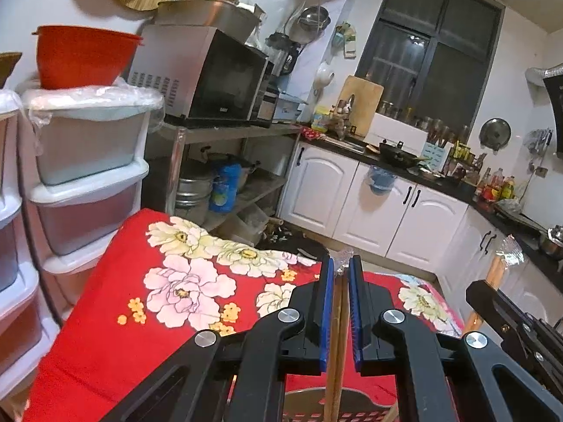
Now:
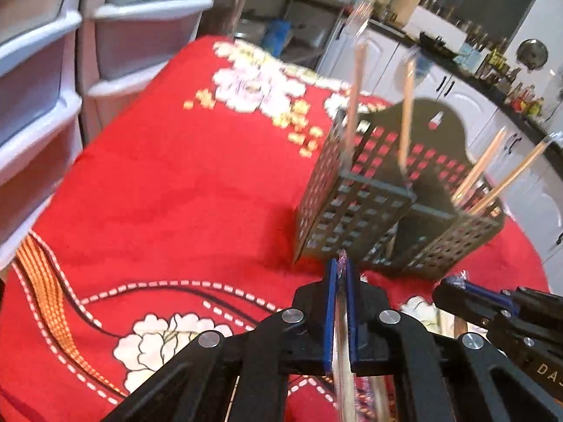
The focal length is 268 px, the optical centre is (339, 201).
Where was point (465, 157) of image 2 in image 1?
[374, 408]
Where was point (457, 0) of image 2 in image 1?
[413, 97]
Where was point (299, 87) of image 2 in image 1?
[229, 283]
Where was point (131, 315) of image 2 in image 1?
out of view
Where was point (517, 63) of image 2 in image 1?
[482, 148]
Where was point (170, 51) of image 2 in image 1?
[116, 221]
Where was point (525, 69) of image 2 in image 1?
[490, 152]
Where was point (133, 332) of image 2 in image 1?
out of view
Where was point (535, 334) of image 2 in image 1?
on the gripper
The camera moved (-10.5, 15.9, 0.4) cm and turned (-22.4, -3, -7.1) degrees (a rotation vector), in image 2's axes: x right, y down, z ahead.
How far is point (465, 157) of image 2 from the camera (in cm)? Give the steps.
In image 1: (374, 408)
Lens distortion: too large to triangulate
Estimated depth ≈ 25.5 cm
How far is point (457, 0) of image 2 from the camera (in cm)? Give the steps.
In image 1: (413, 97)
Lens distortion: too large to triangulate
Estimated depth ≈ 165.4 cm
